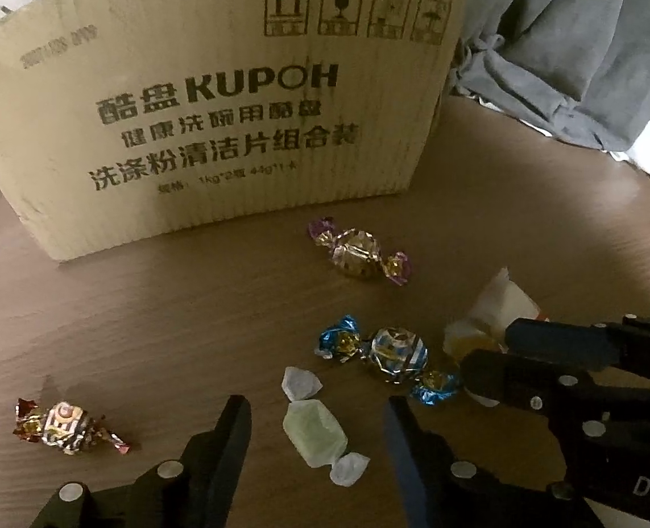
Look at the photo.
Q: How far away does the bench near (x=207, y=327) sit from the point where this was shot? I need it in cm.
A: around 15.5 cm
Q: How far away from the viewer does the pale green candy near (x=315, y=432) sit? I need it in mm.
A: around 122 mm
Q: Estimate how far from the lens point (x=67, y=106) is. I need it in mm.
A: around 103 mm
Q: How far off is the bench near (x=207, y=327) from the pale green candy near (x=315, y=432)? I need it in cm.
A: around 7.1 cm
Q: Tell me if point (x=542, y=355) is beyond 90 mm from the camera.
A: yes
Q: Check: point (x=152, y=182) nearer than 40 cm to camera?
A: yes
